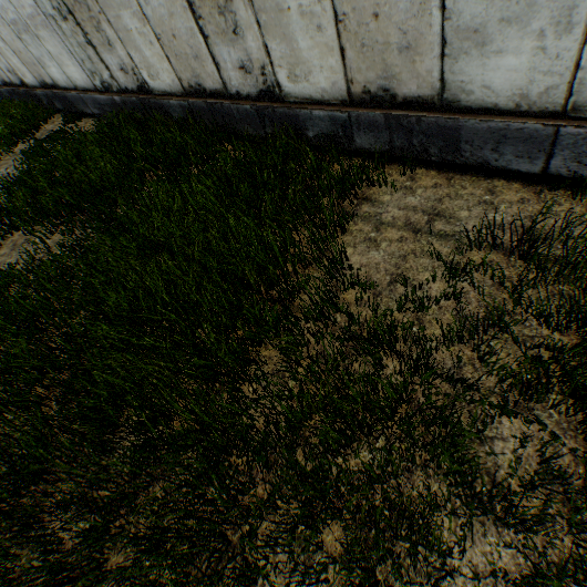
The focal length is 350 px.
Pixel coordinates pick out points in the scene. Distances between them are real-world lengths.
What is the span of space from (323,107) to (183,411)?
4.37 metres

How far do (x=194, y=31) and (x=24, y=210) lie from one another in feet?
16.6

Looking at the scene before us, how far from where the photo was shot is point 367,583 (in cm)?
265

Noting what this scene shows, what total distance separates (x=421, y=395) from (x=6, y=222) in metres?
8.60

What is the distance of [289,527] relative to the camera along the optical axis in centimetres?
290

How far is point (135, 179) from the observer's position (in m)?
6.79

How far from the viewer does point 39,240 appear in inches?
272

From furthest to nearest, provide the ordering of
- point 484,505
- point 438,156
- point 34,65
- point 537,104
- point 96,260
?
point 34,65 > point 96,260 > point 438,156 > point 537,104 > point 484,505

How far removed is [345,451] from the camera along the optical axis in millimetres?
3171

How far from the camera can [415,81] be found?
13.0 feet

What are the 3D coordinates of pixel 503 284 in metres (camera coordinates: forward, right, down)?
(3.47, 2.04, -0.10)

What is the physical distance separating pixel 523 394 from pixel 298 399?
6.08ft

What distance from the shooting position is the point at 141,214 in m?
5.49

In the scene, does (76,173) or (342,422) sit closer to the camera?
(342,422)

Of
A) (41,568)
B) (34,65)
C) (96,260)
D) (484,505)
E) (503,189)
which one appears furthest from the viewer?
(34,65)

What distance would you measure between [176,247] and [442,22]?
13.1ft

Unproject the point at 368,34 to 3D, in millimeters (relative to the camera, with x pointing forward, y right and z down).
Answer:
(3845, 841, -2918)

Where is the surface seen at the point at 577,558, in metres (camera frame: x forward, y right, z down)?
(2.35, 1.79, 1.66)

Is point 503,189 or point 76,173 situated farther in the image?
point 76,173

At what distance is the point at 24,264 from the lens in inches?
239

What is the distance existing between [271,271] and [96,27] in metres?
6.52

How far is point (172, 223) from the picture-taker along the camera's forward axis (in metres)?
5.15

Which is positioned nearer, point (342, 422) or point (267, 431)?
point (342, 422)
